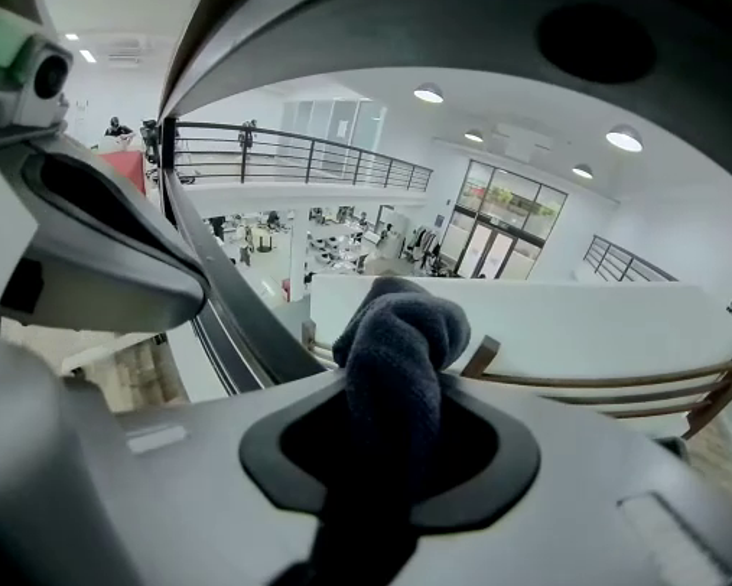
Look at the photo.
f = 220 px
Input: Give me the range from the camera to the point at (546, 149). (Unit: centimetres) Format: JSON
Output: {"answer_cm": 338}
Input: Estimate depth: the point at (403, 188). (Unit: centimetres) Format: JSON
Output: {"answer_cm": 621}
Input: Compare the depth of the point at (530, 241) and the point at (218, 202); which is closer to the camera? Format: JSON
Output: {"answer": "point at (218, 202)"}
Input: Looking from the camera, how much further away is the point at (407, 235) than the point at (202, 185)? (Unit: centimetres) Format: JSON
Output: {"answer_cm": 575}
Input: Give the depth of the point at (327, 264) relative to the camera. (Unit: centimetres) Format: JSON
Output: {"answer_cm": 559}
Input: Estimate, in the real 3D scene, the distance from the point at (327, 264) to the point at (218, 202). (Unit: centimetres) Format: JSON
Output: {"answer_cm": 316}
